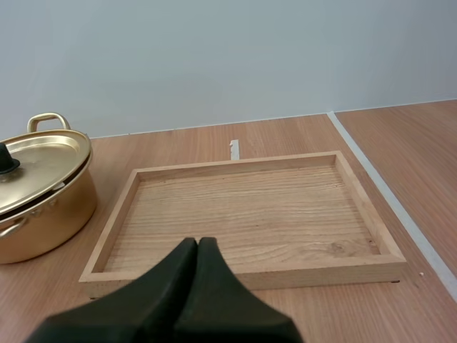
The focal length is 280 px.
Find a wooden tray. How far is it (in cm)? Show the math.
Location: (294, 221)
Endpoints: (102, 232), (378, 215)
Span in the image = sqrt((378 - 102)^2 + (232 - 215)^2) = 277 px
Actual span ≈ 25.8 cm
Distance from the camera = focal length * actual span / span in the image = 280 * 25.8 / 277 = 26.1 cm
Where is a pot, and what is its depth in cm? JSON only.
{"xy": [48, 196], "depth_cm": 25.1}
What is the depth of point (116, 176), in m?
0.388
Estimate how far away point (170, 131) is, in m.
0.483
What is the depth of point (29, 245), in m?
0.263
